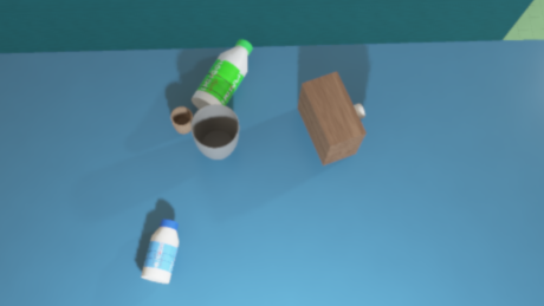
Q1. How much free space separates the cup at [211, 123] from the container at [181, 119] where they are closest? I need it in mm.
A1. 19 mm

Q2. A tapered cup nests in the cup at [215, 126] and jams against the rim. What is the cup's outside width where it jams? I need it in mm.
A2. 77 mm

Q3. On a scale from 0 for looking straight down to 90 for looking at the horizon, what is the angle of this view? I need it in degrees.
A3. 21°

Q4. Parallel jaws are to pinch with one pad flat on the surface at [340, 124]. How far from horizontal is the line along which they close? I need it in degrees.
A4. 90°

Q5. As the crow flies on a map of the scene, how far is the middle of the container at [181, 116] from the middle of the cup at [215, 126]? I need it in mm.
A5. 74 mm

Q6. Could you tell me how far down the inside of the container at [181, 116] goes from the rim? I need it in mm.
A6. 37 mm

